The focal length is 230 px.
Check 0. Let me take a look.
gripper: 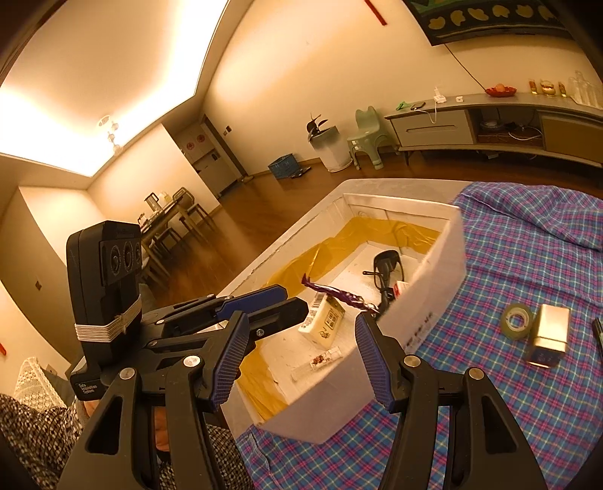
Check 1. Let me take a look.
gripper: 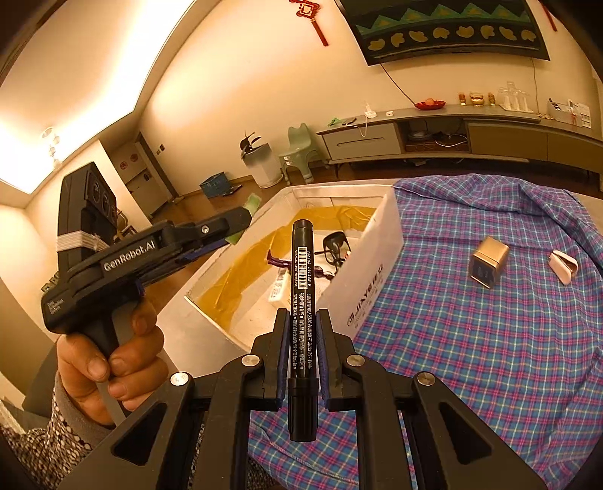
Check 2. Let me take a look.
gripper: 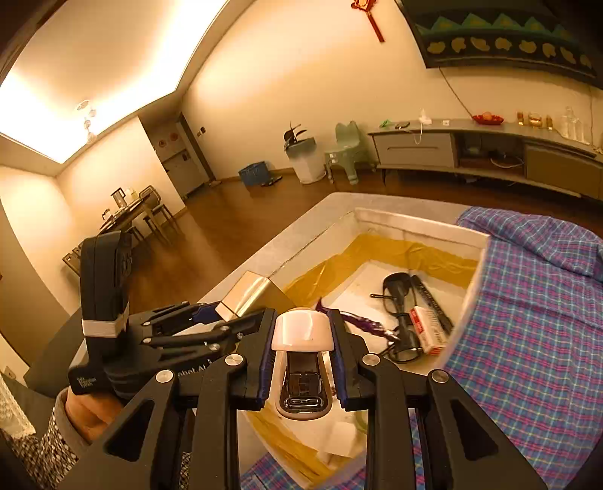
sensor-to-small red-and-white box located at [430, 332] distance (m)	0.24
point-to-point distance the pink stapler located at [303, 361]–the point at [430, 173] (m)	1.95
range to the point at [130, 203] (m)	2.66
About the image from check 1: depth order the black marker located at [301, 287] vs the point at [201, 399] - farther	black marker located at [301, 287]
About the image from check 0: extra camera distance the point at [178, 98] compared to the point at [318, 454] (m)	2.90
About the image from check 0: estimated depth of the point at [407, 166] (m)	1.63
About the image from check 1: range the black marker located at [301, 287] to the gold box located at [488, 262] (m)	0.27
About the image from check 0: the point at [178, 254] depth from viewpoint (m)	3.53
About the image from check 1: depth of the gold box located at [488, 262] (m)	0.23
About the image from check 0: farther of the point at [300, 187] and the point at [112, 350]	point at [300, 187]
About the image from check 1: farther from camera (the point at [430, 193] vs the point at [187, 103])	point at [187, 103]
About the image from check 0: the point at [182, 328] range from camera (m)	0.16
